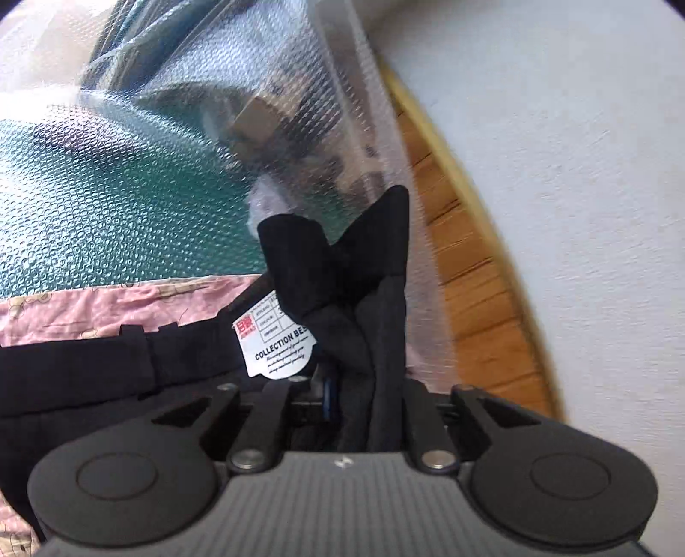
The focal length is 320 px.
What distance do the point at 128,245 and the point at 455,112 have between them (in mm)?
447

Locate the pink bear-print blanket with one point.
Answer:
(107,309)

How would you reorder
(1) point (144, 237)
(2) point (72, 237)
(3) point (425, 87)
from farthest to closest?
1. (3) point (425, 87)
2. (1) point (144, 237)
3. (2) point (72, 237)

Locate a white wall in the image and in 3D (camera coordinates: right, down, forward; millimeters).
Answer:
[577, 171], at (279, -146, 288)

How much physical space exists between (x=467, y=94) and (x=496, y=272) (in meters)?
0.246

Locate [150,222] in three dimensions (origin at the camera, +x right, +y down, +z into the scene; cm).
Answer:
(-23.2, -8.5, 32.7)

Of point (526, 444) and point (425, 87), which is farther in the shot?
point (425, 87)

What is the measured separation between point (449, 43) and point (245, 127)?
12.47 inches

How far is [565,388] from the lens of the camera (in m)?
0.349

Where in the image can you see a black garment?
(346, 300)

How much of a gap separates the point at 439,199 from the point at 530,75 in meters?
0.223

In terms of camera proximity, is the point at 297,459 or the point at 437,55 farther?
the point at 437,55

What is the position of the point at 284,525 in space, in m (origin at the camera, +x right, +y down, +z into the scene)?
(-0.010, 0.039, 0.042)

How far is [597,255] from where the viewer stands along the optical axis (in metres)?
0.295

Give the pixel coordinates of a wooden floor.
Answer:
(471, 279)

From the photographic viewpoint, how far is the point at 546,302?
1.160 feet

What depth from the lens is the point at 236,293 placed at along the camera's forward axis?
1.180 feet

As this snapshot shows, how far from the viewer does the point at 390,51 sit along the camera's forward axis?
15.98 inches

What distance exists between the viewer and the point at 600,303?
30.4cm

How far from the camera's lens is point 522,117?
1.030 feet

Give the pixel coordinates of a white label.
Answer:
[278, 342]

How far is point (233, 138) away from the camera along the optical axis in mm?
384
